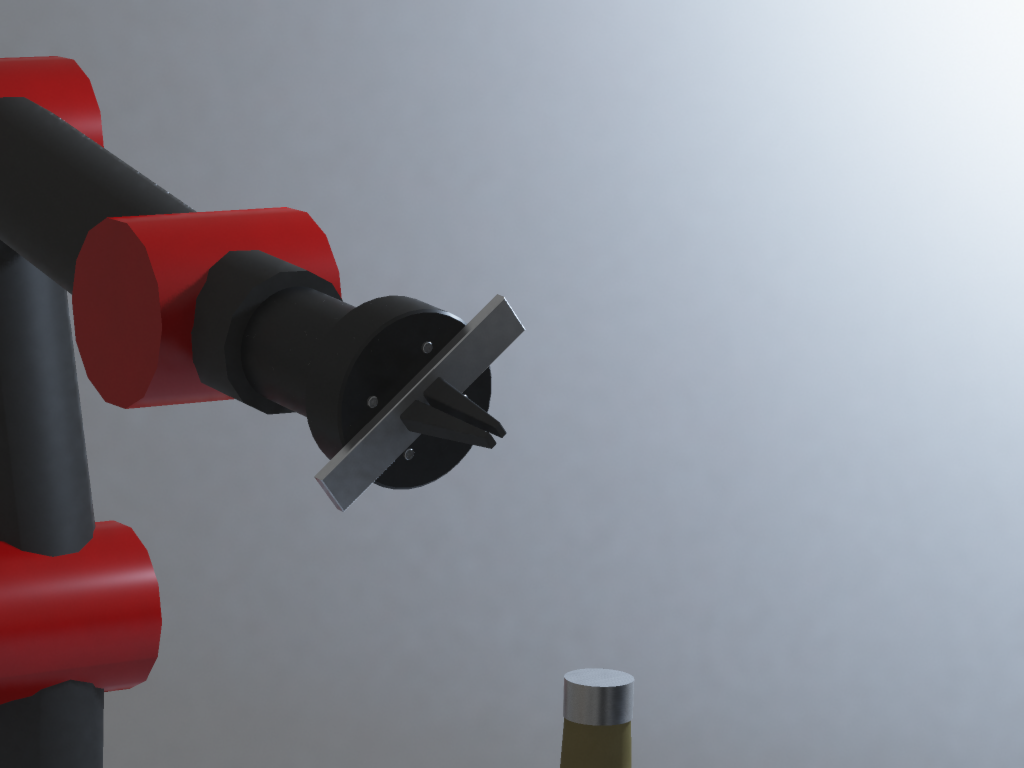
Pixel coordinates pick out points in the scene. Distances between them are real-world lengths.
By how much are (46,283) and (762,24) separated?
1.509ft

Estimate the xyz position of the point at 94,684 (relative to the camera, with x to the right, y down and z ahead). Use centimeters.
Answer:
(-21.2, 15.3, 197.8)

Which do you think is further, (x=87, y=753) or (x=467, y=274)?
(x=467, y=274)

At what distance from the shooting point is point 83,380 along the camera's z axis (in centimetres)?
244.1

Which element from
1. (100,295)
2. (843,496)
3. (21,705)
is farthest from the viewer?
(843,496)

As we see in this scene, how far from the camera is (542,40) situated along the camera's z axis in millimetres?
2256

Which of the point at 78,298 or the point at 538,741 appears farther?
the point at 538,741

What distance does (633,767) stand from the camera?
7.548 ft

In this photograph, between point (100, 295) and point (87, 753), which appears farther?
point (87, 753)

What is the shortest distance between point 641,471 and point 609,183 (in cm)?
16.9

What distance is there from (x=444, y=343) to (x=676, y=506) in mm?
617

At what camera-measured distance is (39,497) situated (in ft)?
6.43

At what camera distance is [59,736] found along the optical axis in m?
1.97

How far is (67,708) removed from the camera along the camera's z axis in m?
1.97

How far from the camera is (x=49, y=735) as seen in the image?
1.97 m

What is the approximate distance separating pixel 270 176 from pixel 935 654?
500 mm

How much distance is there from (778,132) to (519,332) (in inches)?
21.68

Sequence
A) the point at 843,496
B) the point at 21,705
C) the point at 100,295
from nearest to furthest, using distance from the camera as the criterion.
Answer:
1. the point at 100,295
2. the point at 21,705
3. the point at 843,496

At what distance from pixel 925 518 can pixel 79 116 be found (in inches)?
21.31

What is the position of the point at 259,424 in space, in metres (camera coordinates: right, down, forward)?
(-0.155, 0.025, 2.385)

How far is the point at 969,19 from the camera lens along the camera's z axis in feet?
7.00

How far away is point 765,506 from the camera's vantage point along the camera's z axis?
2.23m

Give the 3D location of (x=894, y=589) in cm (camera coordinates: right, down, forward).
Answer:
(21.7, 11.7, 220.5)
